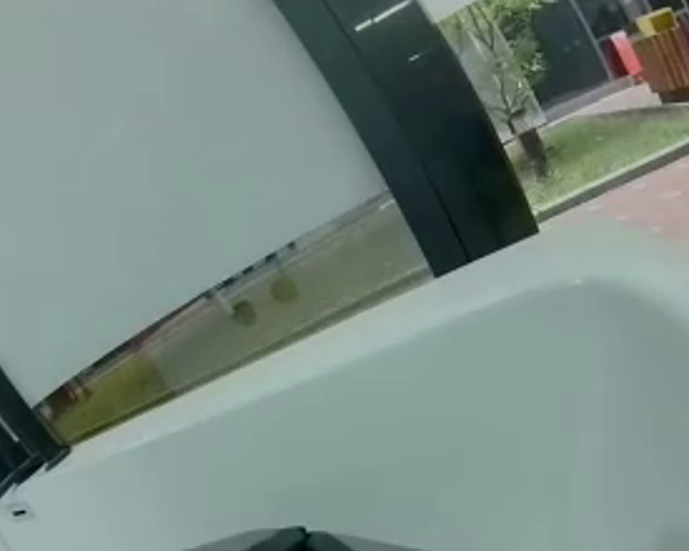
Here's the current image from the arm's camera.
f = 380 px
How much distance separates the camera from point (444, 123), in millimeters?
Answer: 591 millimeters
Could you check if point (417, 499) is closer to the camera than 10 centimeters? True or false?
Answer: false
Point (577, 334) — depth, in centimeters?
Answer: 15.3 centimeters
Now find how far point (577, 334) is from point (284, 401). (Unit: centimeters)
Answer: 16.2 centimeters
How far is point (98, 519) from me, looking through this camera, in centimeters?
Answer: 30.4 centimeters
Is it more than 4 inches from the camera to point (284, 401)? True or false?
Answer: true
